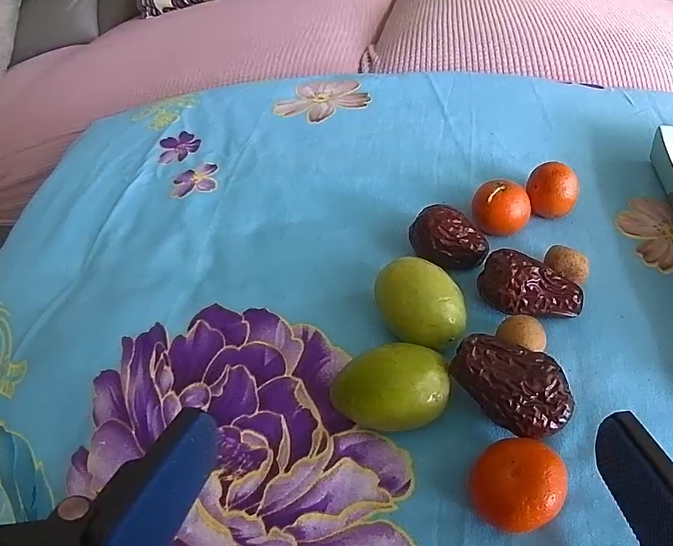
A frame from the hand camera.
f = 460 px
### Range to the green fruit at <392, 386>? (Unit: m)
Approximately 0.181 metres.

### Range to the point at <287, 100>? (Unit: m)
Approximately 0.411 metres.

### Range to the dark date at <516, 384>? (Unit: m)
Approximately 0.168 metres.

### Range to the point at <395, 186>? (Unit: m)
Approximately 0.306 metres.

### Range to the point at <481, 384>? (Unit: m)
Approximately 0.175 metres.

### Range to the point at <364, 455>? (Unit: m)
Approximately 0.190 metres.

